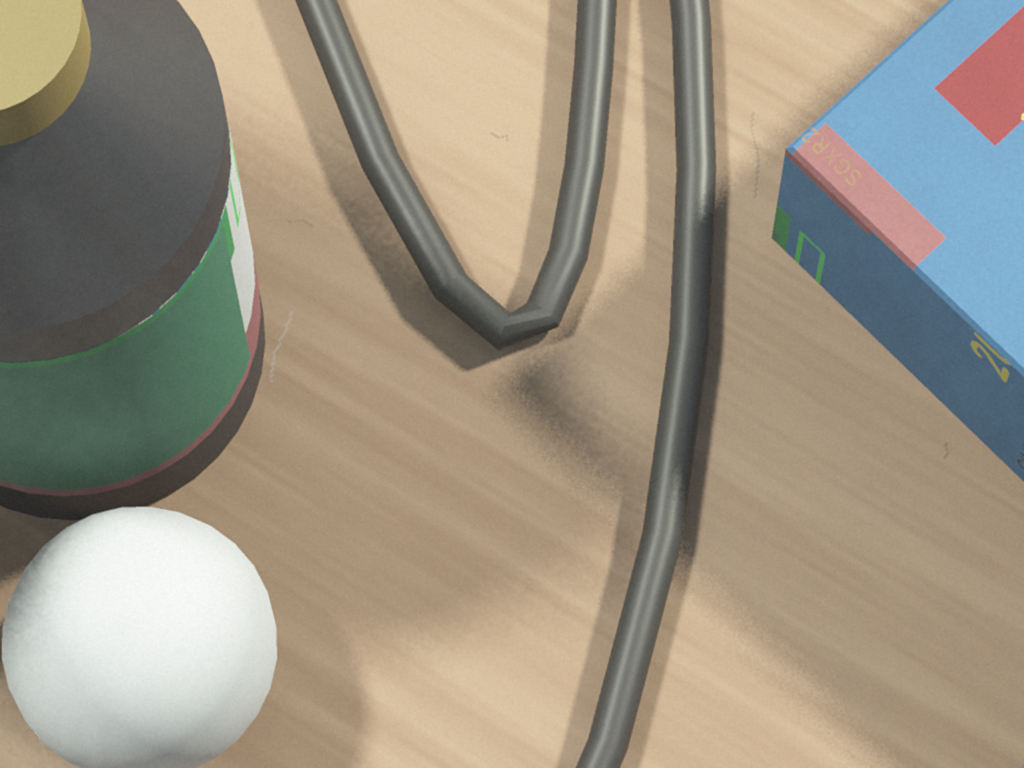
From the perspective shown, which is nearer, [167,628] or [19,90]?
[19,90]

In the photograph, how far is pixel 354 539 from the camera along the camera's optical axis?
716 mm

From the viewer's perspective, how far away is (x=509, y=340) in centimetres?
72.2

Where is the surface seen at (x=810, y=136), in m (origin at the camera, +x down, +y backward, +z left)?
(-0.040, -0.690, -0.048)

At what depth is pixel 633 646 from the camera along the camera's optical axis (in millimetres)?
703

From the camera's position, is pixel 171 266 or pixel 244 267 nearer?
pixel 171 266

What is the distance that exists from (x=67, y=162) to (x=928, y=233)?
152 millimetres

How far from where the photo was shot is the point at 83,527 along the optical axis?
681 mm

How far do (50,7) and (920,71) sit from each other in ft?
0.547

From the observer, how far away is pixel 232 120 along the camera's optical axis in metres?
0.739

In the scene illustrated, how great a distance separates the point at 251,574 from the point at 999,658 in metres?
0.127

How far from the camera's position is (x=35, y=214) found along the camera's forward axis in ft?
1.999

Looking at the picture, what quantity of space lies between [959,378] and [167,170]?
154 millimetres

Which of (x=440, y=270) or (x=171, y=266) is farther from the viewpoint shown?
(x=440, y=270)

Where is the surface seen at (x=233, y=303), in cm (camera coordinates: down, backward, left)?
(-1.3, -67.5, 4.4)

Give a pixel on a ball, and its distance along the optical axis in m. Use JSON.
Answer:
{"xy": [139, 641], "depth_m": 0.666}

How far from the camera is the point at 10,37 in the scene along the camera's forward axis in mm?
588

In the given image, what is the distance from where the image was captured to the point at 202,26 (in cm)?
74.5
